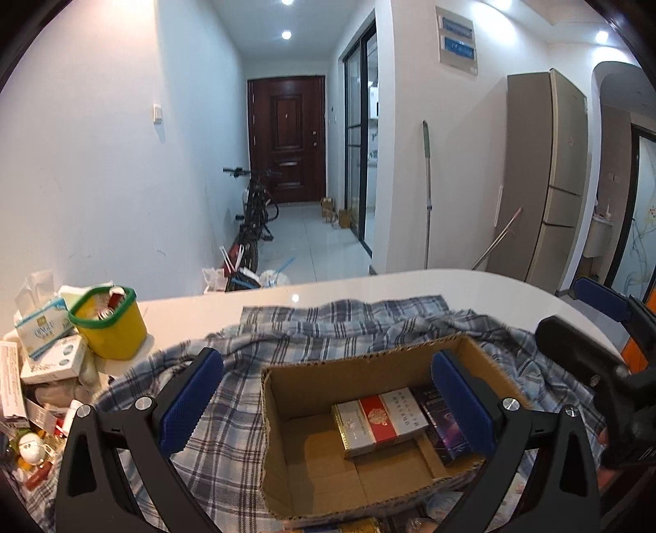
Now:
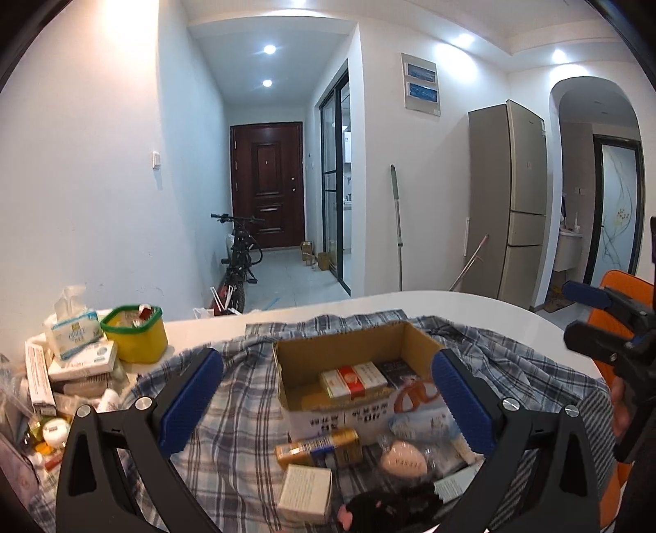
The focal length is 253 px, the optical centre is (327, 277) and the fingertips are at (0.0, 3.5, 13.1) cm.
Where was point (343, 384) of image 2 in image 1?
[365, 427]
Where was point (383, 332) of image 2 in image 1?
[431, 351]
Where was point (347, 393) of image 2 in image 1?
[370, 443]
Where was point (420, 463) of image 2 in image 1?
out of view
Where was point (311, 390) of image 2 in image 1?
[320, 425]
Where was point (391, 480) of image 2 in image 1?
out of view
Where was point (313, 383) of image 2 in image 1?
[324, 414]
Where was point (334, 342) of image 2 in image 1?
[355, 367]
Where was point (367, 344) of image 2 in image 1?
[403, 366]
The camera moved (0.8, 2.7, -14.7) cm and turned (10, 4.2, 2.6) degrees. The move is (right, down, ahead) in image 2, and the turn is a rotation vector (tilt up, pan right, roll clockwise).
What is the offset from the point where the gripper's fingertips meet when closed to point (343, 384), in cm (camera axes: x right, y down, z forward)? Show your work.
In image 1: (365, 427)
Lens distortion: too large to triangulate
Estimated depth ≈ 33.1 cm
Right of the camera ≈ 2.2 cm
Down from the camera ≈ 15.1 cm
Offset = (right, down, depth) − fingertips = (2.2, 15.1, 33.1) − (0.0, 3.5, 13.1) = (2.2, 11.6, 20.0) cm
Between the fingers? no
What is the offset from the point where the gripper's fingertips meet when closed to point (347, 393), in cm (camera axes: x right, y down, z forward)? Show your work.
In image 1: (370, 443)
Lens distortion: too large to triangulate
Estimated depth ≈ 31.5 cm
Right of the camera ≈ 2.7 cm
Down from the camera ≈ 15.8 cm
Offset = (right, down, depth) − fingertips = (2.7, 15.8, 31.5) − (0.0, 3.5, 13.1) = (2.7, 12.3, 18.4) cm
Between the fingers? no
